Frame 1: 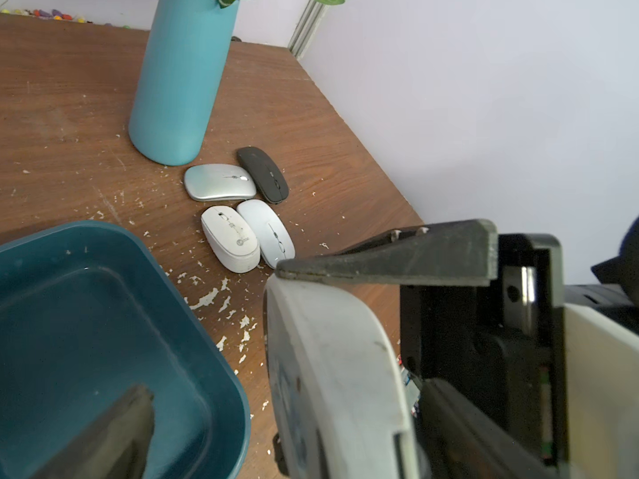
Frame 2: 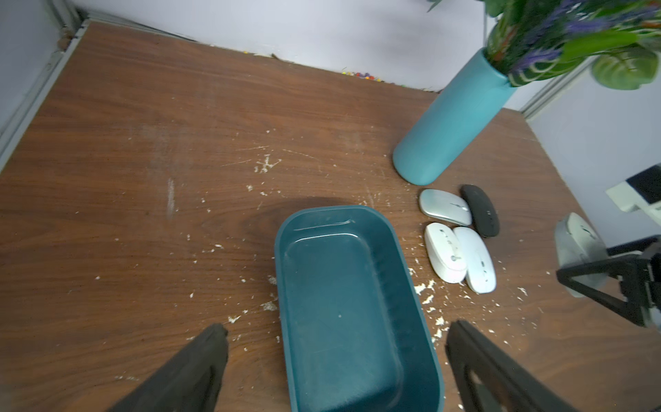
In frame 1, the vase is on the left.
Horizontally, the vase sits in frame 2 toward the right.
